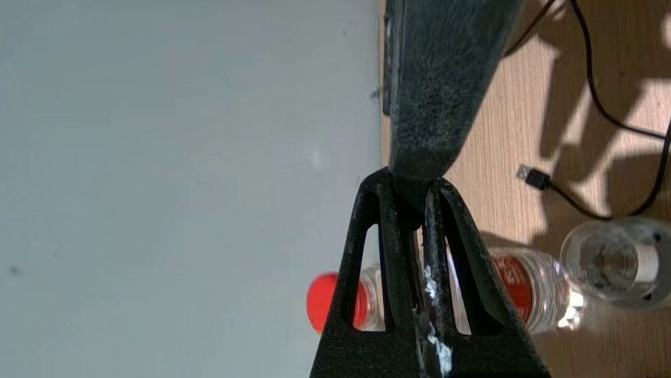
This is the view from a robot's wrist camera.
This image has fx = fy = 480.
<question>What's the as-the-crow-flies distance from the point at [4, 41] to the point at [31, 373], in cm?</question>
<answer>23.8 centimetres</answer>
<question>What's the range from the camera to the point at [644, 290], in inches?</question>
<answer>11.1 inches</answer>
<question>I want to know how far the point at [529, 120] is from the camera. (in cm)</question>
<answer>42.5 centimetres</answer>
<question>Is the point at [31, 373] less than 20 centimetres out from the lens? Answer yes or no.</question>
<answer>No</answer>
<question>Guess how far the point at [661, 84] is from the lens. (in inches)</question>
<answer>13.2 inches</answer>
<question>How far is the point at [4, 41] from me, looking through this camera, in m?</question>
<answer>0.367 metres</answer>
